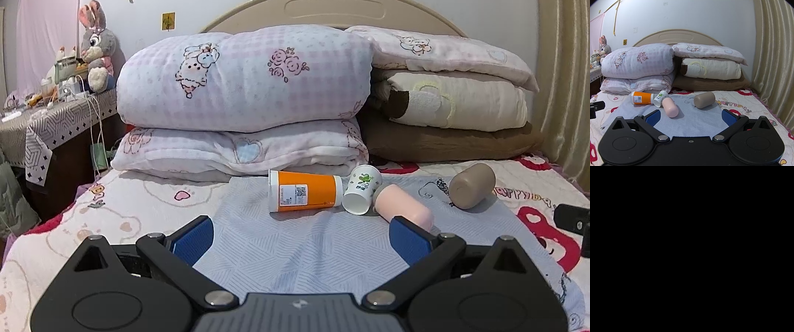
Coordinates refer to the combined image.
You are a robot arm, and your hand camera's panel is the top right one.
Please report the distance between the lens and point x=703, y=69. A rough figure will do.
About 70 cm.
Between point x=627, y=56 and point x=731, y=30, what's the distance? A rough figure will do.
About 121 cm.
Find the distance between point x=703, y=69 and point x=629, y=48. A rough figure will do.
About 65 cm.
So how far away from us is point x=763, y=49 in this picture? A rough figure will do.
About 87 cm.
Along the optical axis, what's the offset from point x=627, y=56 to point x=741, y=25? A rough figure will do.
About 41 cm.
